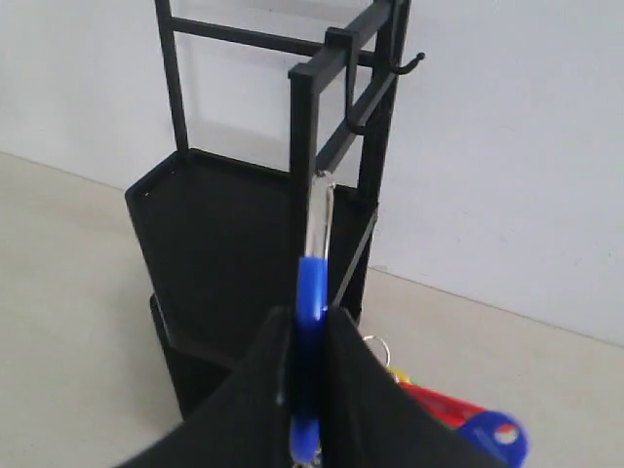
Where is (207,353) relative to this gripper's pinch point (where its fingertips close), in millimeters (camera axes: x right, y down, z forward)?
(-76, 70, 235)

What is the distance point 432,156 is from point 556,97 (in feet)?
0.44

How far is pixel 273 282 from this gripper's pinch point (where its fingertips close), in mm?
286

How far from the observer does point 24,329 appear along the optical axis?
57.6cm

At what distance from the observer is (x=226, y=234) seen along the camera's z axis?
1.490 feet

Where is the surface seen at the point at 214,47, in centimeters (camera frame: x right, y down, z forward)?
(-11.5, -20.0, 57.8)

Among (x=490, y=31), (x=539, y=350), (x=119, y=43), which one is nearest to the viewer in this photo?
(x=490, y=31)

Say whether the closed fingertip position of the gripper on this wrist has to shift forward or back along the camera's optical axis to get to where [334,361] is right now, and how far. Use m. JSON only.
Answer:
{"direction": "back", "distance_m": 0.030}

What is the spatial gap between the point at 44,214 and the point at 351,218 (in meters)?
0.54

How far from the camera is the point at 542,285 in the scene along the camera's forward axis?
58.1 cm

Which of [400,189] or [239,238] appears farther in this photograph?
[400,189]

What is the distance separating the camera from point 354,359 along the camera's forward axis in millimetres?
89

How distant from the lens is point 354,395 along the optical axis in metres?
0.08

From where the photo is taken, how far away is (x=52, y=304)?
1.997 feet

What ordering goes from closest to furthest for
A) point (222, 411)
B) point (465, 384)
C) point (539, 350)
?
point (222, 411), point (465, 384), point (539, 350)

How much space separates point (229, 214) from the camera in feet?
1.57

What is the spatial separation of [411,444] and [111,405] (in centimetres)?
51.7

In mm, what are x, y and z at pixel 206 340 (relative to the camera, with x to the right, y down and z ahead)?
(-77, 93, 354)

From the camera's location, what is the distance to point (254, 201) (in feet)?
1.64

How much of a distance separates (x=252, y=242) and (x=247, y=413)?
37.7 centimetres

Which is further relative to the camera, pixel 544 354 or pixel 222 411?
pixel 544 354

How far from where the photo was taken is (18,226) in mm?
732

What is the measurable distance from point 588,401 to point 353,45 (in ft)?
1.62

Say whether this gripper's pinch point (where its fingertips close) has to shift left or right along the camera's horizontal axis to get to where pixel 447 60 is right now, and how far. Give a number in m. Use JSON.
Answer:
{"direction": "right", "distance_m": 0.135}

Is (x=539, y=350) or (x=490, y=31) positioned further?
(x=539, y=350)

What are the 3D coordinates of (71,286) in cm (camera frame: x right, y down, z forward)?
(-31.3, 9.4, 63.5)

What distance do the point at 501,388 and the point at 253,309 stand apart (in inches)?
12.60
